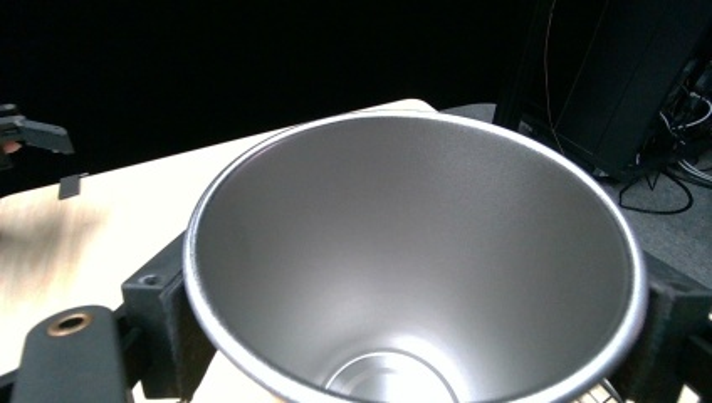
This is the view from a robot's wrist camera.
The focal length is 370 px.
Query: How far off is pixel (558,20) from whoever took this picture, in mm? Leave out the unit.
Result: 1330
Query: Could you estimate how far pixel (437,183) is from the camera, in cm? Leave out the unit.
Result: 11
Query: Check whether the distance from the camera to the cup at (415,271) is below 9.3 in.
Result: yes
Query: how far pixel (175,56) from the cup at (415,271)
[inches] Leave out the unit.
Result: 34
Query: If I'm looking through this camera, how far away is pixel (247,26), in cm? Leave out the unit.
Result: 85
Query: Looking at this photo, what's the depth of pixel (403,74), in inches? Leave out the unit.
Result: 46
